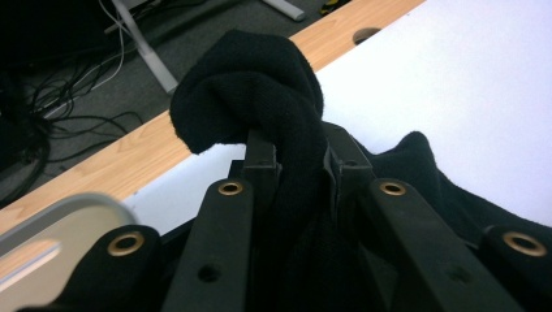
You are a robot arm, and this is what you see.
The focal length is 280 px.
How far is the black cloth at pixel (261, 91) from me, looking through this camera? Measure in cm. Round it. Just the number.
10
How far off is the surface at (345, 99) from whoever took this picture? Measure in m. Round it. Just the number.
0.31
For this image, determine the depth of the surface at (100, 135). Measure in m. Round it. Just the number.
1.25
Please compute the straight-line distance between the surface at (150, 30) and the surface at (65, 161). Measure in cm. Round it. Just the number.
90
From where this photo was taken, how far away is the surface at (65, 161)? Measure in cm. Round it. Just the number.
120
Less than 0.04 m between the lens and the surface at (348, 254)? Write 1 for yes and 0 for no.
0
